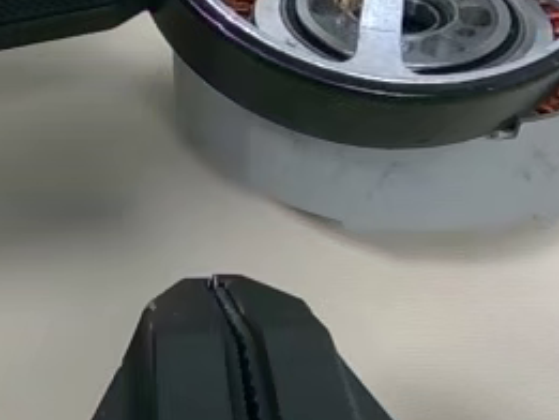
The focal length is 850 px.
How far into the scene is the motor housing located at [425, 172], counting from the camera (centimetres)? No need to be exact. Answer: 16 centimetres
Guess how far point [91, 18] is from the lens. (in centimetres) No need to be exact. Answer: 14 centimetres
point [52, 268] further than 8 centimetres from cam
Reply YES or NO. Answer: YES
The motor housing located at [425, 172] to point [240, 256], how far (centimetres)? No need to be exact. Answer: 4 centimetres
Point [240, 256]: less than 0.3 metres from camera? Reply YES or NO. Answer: YES
